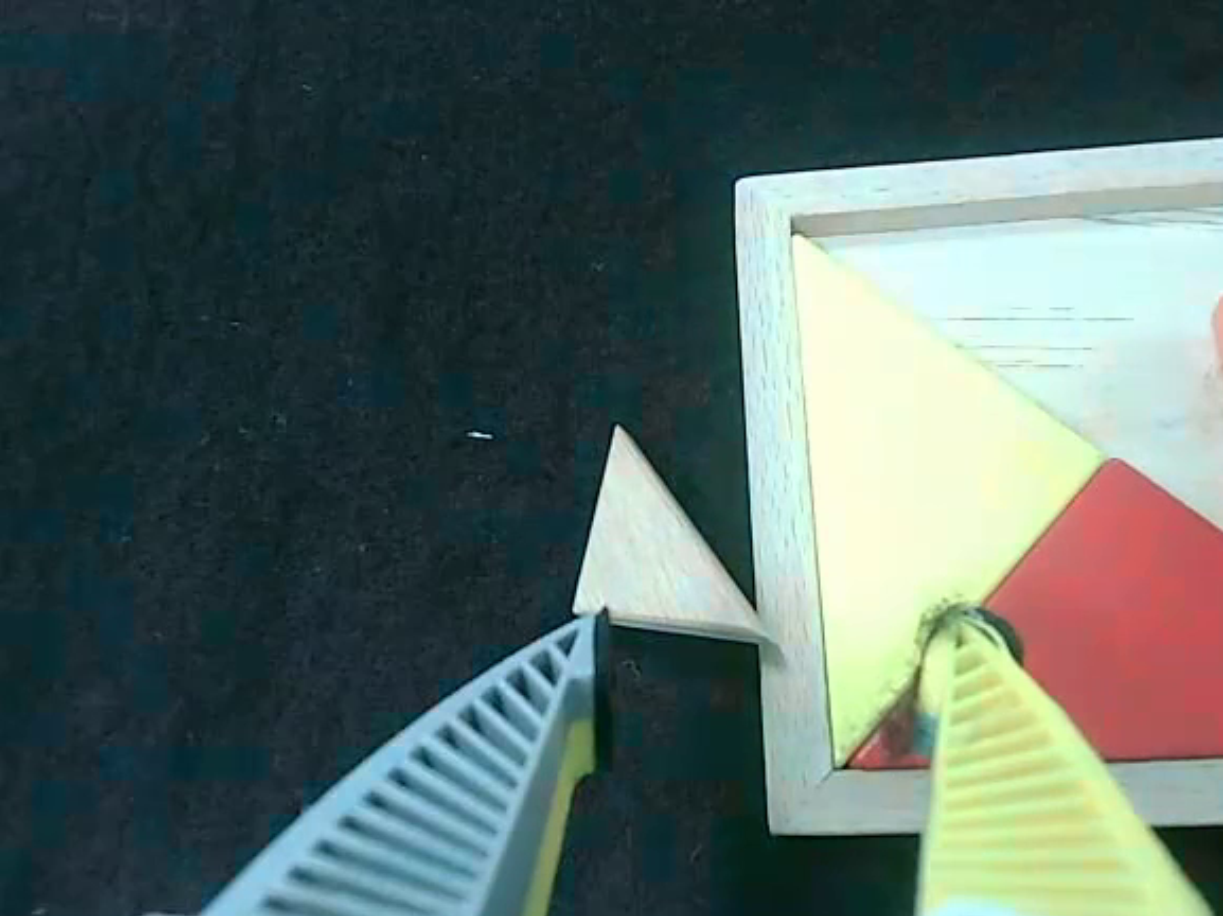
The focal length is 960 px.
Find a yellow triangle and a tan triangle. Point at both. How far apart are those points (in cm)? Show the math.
Yellow triangle: at (942, 471), depth ≈ 16.2 cm
Tan triangle: at (649, 567), depth ≈ 15.7 cm
Offset in the image plane ≈ 5.2 cm
Depth offset = 16.2 − 15.7 = 0.5 cm
Total distance = √(offset in the image plane² + depth offset²) = √(5.2² + 0.5²) = 5.2 cm
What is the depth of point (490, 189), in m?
0.197
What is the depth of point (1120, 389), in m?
0.167
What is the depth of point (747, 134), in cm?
19.5
